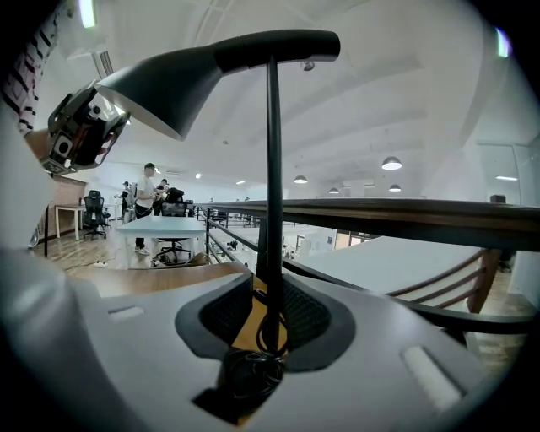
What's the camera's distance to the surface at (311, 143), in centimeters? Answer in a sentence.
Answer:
Along the camera's viewing axis, the surface at (311, 143) is 408.9cm out.
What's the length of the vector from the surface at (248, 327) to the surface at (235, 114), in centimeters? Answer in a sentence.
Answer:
The surface at (248, 327) and the surface at (235, 114) sit about 432.8cm from each other.
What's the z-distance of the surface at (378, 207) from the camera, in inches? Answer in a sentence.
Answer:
From where the picture was taken, the surface at (378, 207) is about 6.8in away.
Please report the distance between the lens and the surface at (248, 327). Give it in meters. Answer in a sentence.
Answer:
In this image, the depth of the surface at (248, 327) is roughly 0.261m.
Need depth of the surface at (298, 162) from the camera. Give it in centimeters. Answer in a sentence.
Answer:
The surface at (298, 162) has a depth from the camera of 539.5cm.
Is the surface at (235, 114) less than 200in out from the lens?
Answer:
Yes.
